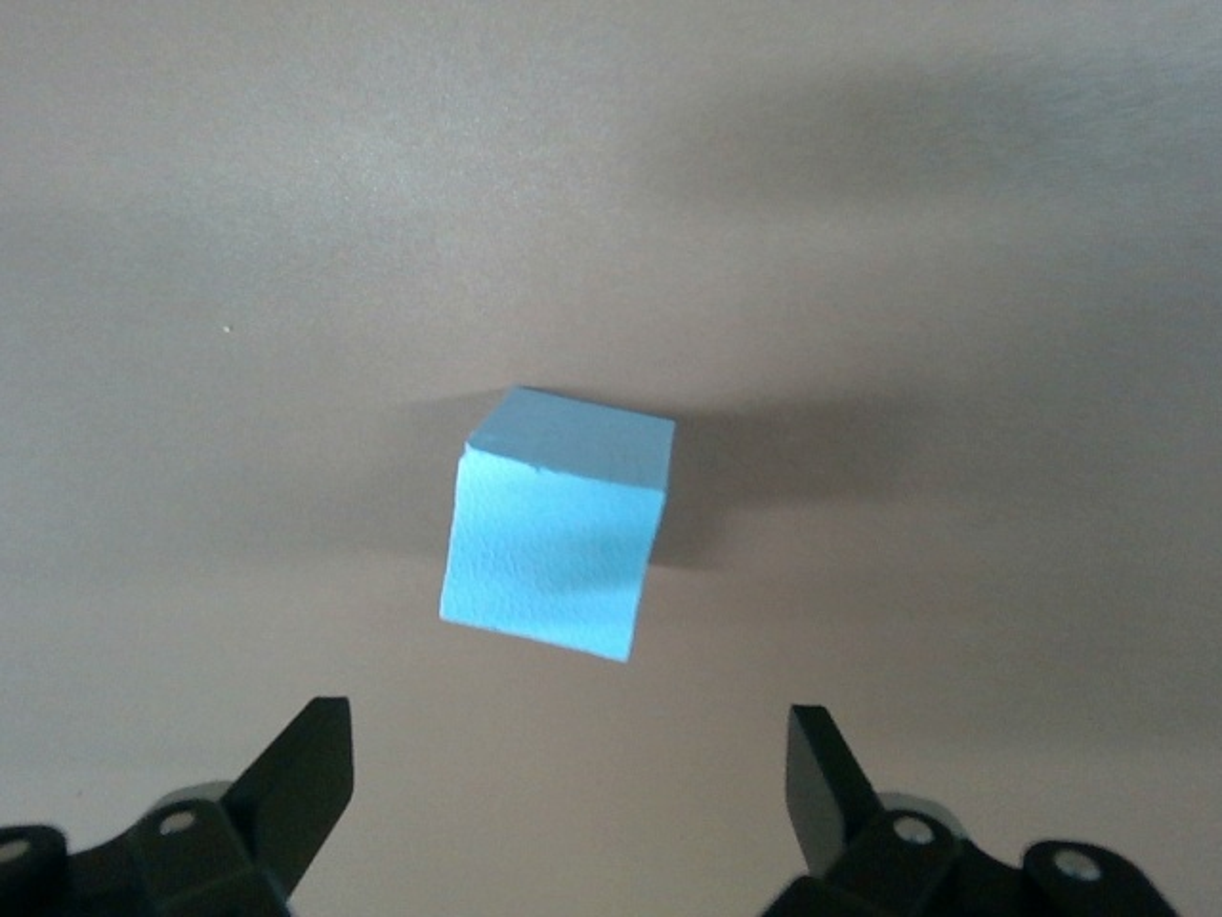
the blue block - width: 5.7 cm
